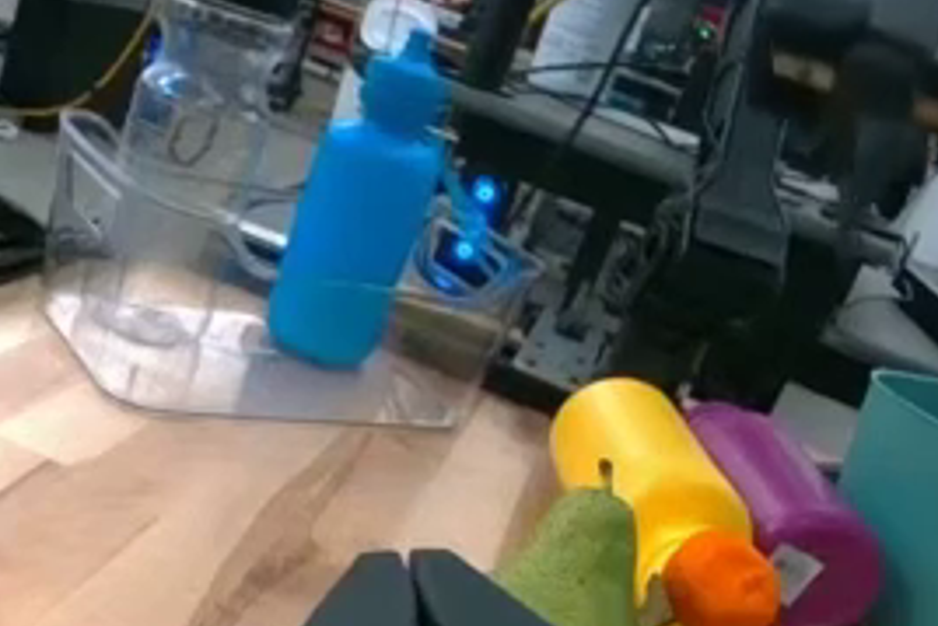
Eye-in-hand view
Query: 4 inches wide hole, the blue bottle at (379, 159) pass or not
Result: yes
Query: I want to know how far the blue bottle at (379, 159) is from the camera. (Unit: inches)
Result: Estimated at 24 inches.
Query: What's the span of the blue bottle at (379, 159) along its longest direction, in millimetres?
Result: That's around 192 millimetres.
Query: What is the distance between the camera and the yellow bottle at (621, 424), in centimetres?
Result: It's 56 centimetres away.
